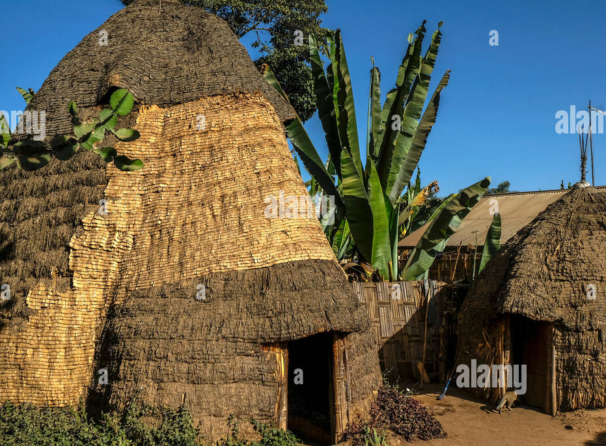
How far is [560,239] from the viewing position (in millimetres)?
10731

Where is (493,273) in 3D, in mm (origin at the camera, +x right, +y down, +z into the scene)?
(3864, 1031, 11432)

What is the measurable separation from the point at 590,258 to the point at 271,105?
6373 millimetres

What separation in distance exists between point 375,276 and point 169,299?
6058 mm

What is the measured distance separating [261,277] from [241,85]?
3.48m

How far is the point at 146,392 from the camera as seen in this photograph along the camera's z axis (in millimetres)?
7547

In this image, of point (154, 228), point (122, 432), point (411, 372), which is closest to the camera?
point (122, 432)

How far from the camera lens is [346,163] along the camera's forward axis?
446 inches

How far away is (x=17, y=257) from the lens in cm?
875

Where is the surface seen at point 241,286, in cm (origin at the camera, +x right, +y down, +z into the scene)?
(-88, 89, 793)

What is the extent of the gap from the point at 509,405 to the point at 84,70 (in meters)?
9.82

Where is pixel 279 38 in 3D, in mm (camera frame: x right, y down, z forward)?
(-907, -7093, 21836)

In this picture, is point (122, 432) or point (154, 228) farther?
point (154, 228)

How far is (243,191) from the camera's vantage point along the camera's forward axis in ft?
28.5

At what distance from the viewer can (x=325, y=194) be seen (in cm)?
1432

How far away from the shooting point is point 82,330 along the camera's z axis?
838 cm

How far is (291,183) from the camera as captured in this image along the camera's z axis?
29.6ft

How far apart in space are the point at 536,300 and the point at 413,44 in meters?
6.33

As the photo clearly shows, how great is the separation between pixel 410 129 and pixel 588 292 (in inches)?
202

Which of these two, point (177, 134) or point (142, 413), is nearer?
point (142, 413)

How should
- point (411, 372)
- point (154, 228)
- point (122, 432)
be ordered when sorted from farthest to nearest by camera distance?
1. point (411, 372)
2. point (154, 228)
3. point (122, 432)

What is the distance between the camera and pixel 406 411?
911 centimetres
